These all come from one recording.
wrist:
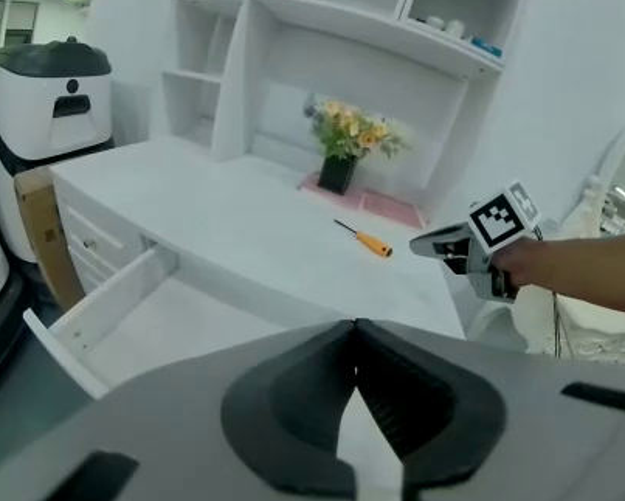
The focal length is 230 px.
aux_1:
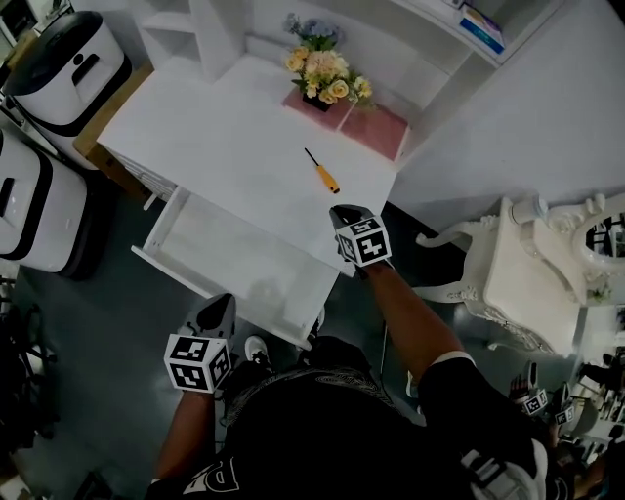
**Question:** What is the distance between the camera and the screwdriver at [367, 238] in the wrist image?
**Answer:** 0.540 m.

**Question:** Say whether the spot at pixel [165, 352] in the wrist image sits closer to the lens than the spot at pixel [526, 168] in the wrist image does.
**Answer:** Yes.

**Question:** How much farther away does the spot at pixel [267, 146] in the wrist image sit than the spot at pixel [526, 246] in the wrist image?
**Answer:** 0.622 m.

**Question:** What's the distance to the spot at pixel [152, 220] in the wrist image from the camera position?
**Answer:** 0.418 m.

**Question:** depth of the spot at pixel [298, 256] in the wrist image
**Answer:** 0.453 m.

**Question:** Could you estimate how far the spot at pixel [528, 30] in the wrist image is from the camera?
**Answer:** 0.371 m.

